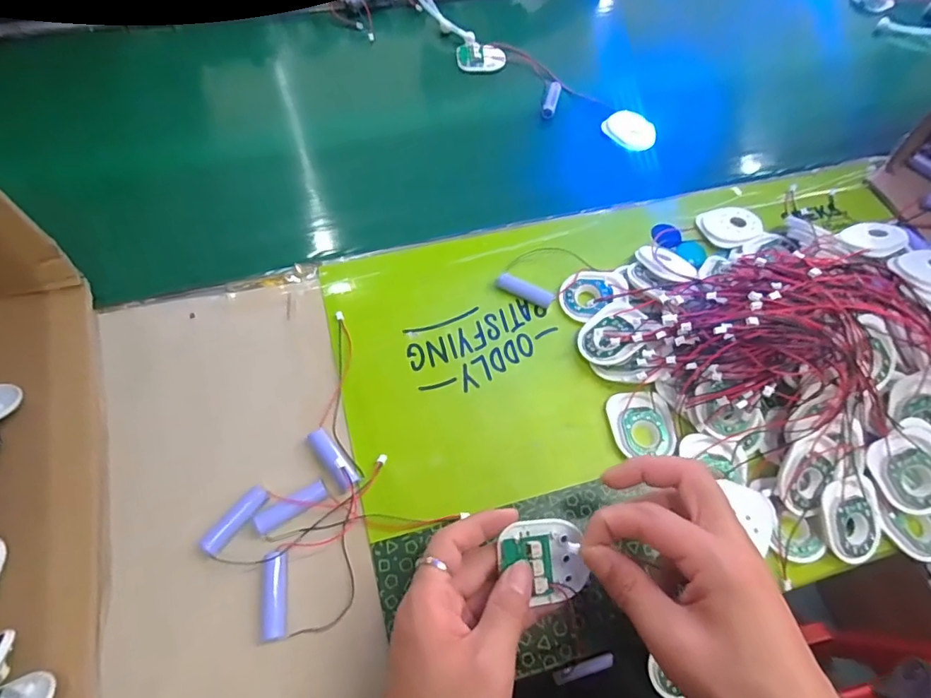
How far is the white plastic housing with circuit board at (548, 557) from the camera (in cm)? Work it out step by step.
Edge pixels: (498, 570), (590, 570)
Actual span ≈ 5.6 cm
Span in the image = 590 - 498 = 92 px
Focal length ≈ 510 px
Distance = focal length × actual span / span in the image = 510 × 5.6 / 92 = 31.0 cm
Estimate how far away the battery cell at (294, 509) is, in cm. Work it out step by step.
Edge pixels: (254, 528), (324, 485)
Actual span ≈ 5.6 cm
Span in the image = √((324 - 254)² + (528 - 485)²) = 82 px
Distance = focal length × actual span / span in the image = 510 × 5.6 / 82 = 34.8 cm
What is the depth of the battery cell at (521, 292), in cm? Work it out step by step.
Edge pixels: (497, 278), (552, 303)
Actual span ≈ 5.2 cm
Span in the image = √((552 - 497)² + (303 - 278)²) = 60 px
Distance = focal length × actual span / span in the image = 510 × 5.2 / 60 = 44.2 cm
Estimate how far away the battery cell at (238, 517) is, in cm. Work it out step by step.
Edge pixels: (263, 488), (203, 552)
Actual span ≈ 5.9 cm
Span in the image = √((263 - 203)² + (552 - 488)²) = 88 px
Distance = focal length × actual span / span in the image = 510 × 5.9 / 88 = 34.2 cm
